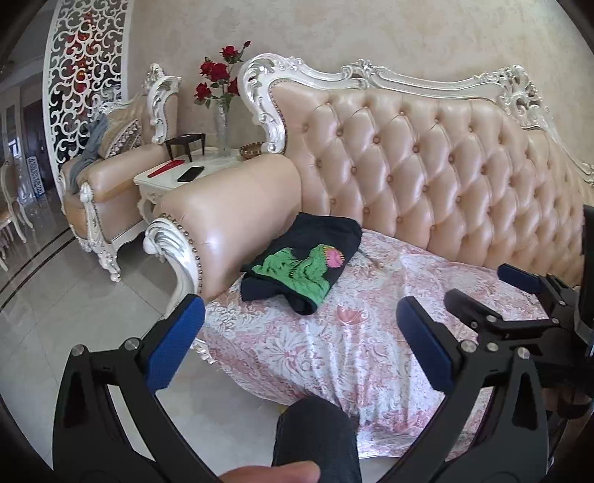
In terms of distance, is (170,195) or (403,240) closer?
(170,195)

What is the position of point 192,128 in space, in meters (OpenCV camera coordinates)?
(-0.576, -0.581, 1.056)

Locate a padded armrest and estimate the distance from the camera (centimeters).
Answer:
[238, 208], 53.3 centimeters

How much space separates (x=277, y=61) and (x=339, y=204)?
0.567 m

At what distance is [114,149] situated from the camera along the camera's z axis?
0.878 m

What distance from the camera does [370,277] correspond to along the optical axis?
535 mm

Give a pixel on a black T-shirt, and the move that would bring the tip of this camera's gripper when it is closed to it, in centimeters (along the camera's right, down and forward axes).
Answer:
[304,260], offset (1.5, 2.3, 38.4)

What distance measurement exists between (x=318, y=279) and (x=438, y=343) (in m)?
0.391

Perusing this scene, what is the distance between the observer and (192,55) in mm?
869

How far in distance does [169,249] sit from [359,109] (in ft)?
2.279

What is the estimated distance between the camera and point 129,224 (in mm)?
940

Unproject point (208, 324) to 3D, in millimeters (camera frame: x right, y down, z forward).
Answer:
(-188, 187, 425)

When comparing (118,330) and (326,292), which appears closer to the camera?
(326,292)

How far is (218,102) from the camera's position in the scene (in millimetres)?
848

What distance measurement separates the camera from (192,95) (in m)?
0.979

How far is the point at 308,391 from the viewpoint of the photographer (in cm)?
31.9

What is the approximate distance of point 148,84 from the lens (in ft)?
3.142

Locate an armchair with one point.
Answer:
(111, 186)

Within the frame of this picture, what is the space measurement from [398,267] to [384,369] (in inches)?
11.19

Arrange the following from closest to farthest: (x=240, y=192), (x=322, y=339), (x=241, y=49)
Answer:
(x=322, y=339) → (x=240, y=192) → (x=241, y=49)

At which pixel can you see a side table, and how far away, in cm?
(162, 180), 79.0 cm
